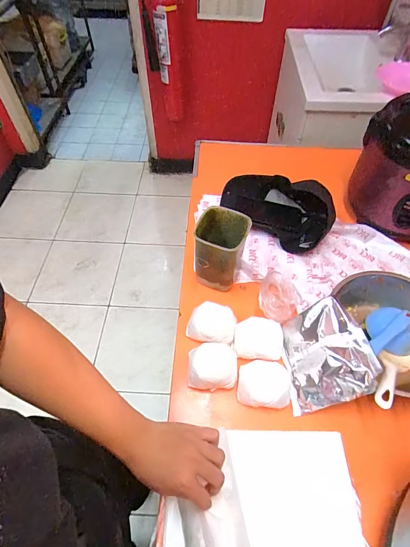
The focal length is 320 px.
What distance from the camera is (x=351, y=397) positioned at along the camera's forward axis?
0.506 metres

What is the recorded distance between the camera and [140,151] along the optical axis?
2402 millimetres

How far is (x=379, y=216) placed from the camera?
748 millimetres

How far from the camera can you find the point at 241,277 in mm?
699

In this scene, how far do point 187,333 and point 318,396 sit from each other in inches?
9.93

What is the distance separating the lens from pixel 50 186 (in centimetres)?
204.7

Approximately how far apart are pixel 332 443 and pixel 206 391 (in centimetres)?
22.0

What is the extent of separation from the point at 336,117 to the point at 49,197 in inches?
65.75

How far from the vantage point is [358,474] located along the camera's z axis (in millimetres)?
498

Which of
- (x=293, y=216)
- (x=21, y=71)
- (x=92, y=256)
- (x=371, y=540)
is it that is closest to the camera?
(x=371, y=540)

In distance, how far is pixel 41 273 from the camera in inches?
65.63

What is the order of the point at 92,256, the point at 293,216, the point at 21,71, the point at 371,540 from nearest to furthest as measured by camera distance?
the point at 371,540
the point at 293,216
the point at 92,256
the point at 21,71

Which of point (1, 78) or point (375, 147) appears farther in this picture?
point (1, 78)

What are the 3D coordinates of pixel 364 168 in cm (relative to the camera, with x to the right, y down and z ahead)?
(37.1, -24.4, 74.6)

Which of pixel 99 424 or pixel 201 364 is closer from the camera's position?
pixel 99 424

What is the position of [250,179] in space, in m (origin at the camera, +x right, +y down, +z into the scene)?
(0.118, -0.243, 0.834)

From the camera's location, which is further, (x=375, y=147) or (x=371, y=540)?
(x=375, y=147)

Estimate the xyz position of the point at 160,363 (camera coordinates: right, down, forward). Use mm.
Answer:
(-193, 388, 1393)

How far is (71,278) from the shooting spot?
1.659 metres

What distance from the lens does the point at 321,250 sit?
0.759 m

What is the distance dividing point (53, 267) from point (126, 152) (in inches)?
45.81

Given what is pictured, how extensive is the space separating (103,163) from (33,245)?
752mm

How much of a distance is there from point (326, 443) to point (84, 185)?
200.6 cm
